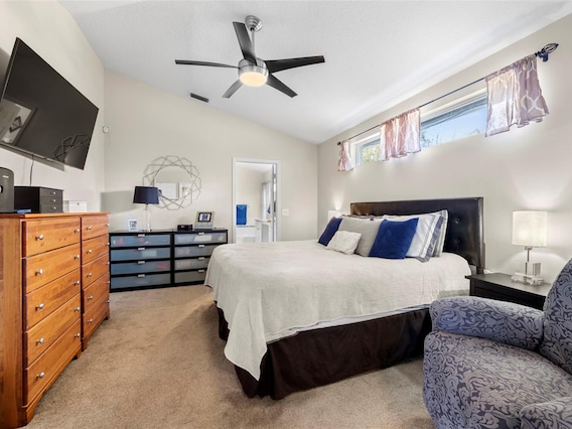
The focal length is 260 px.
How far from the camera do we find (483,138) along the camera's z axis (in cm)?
233

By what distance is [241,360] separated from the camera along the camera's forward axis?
153 cm

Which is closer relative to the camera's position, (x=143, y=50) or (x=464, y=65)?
(x=464, y=65)

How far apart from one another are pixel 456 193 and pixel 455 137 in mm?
586

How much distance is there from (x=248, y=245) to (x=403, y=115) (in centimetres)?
239

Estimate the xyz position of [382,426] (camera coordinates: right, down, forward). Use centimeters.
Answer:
(52, 114, 140)

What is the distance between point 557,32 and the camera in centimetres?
181

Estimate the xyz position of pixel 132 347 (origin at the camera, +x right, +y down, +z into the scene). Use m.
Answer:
(-1.30, 1.13, 2.27)

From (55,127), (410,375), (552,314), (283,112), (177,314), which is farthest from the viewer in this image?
(283,112)

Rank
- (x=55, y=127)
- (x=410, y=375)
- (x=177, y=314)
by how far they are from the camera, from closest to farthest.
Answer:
(x=410, y=375), (x=55, y=127), (x=177, y=314)

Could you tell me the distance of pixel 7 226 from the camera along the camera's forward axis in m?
1.38

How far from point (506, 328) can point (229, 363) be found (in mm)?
1790

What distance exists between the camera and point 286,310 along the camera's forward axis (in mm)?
1602

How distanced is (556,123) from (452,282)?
1.37 m

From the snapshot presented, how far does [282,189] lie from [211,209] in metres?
1.40

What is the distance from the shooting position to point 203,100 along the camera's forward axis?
454 centimetres

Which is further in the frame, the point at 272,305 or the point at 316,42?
the point at 316,42

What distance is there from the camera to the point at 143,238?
394 centimetres

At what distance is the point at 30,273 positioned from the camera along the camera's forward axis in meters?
1.45

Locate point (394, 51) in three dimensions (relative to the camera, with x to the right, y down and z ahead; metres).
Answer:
(1.03, -1.53, 2.45)

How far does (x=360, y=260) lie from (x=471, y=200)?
3.93 feet

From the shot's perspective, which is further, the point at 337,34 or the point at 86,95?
the point at 86,95

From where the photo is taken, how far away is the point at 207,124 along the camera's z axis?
475 centimetres
